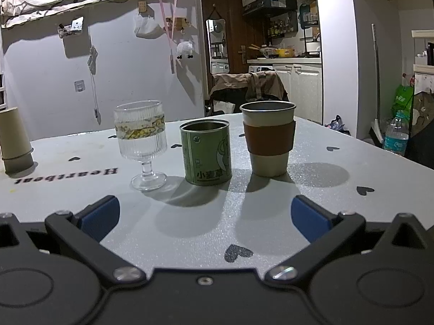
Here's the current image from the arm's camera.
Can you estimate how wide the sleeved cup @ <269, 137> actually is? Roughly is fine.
around 70 millimetres
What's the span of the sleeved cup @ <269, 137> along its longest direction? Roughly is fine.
around 117 millimetres
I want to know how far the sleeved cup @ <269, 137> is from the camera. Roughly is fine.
around 362 millimetres
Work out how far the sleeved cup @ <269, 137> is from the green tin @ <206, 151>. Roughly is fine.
around 88 millimetres
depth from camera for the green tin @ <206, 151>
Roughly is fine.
around 362 millimetres
